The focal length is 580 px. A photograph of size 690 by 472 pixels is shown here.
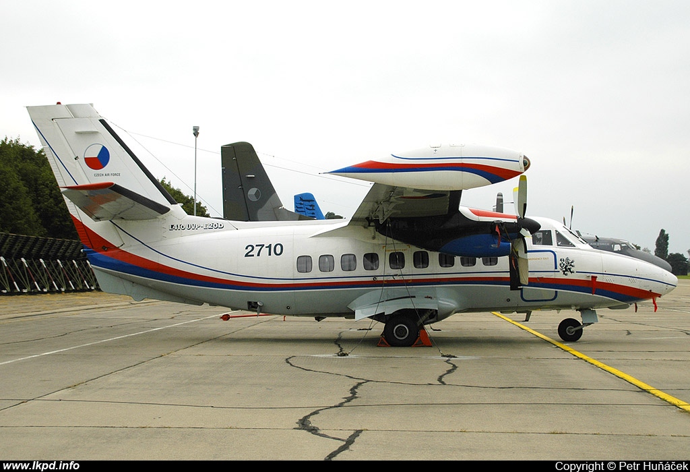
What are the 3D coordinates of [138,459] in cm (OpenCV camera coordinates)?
(-189, 204, 528)

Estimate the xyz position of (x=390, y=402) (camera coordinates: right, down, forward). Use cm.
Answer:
(61, 225, 782)

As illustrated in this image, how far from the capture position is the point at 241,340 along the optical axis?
15266mm

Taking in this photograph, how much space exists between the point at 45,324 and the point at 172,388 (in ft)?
41.4

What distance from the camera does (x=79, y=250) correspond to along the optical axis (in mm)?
44500

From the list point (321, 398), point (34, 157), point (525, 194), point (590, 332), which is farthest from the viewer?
point (34, 157)

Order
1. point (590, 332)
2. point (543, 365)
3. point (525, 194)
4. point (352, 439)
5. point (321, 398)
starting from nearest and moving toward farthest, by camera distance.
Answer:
1. point (352, 439)
2. point (321, 398)
3. point (543, 365)
4. point (525, 194)
5. point (590, 332)

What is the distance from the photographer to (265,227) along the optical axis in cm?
1565

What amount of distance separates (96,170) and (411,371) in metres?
9.83

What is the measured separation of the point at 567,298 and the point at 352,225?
5.61 meters

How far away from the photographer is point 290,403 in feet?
25.5

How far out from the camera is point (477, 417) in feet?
22.6

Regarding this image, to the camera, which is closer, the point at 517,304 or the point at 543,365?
the point at 543,365

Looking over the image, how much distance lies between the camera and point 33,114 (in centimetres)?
1491

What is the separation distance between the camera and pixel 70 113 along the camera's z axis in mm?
14906

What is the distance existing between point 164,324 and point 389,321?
9.24 metres

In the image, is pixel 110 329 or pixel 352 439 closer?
pixel 352 439

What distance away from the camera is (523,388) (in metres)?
8.73

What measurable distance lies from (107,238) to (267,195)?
29.4 feet

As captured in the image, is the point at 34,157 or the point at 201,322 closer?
the point at 201,322

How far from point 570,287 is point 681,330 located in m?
5.60

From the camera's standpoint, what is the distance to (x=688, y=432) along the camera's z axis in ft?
20.3

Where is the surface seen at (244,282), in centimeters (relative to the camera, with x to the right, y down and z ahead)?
(-257, 120, 1484)
